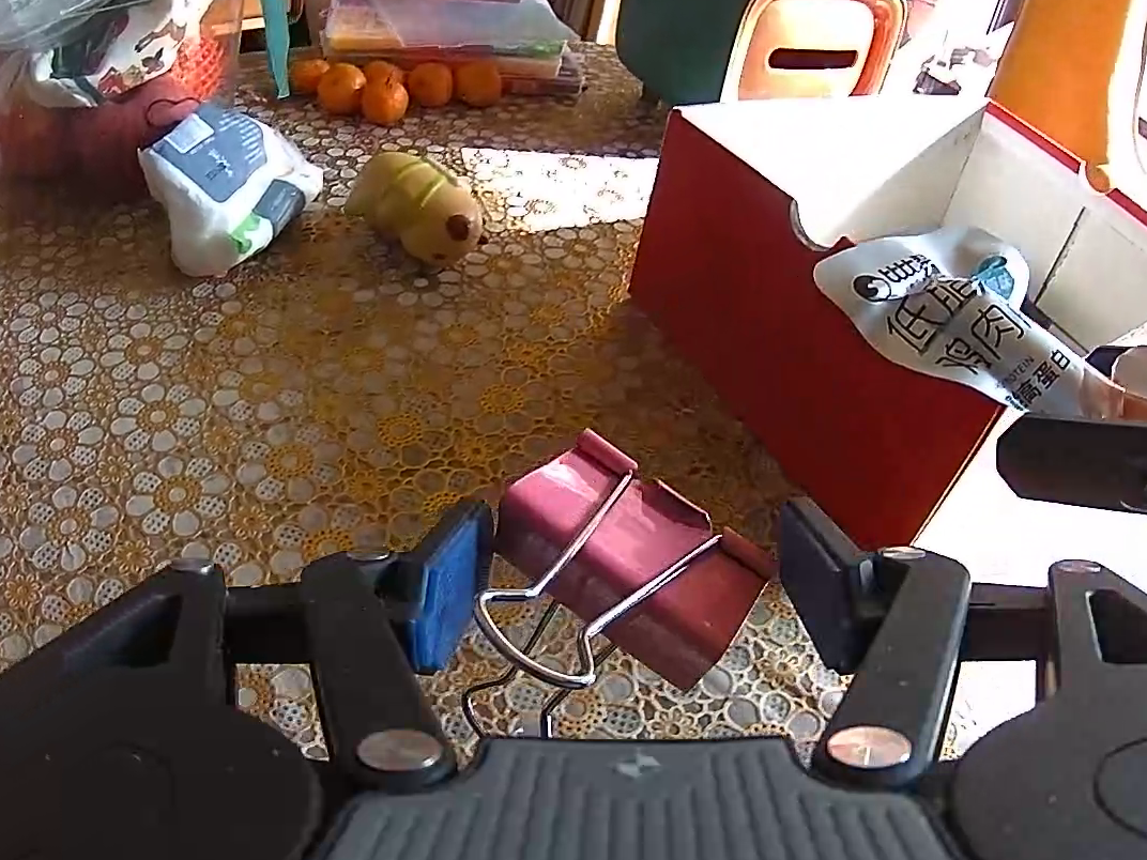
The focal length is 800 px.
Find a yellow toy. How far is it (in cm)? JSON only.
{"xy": [421, 204], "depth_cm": 39.3}
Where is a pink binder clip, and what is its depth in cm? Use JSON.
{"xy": [624, 557], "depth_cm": 13.9}
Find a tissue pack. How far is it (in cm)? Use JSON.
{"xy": [228, 183], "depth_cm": 35.8}
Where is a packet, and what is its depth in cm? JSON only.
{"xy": [956, 317], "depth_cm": 17.4}
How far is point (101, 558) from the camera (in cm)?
24.0
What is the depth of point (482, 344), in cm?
37.8
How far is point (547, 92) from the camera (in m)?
0.620
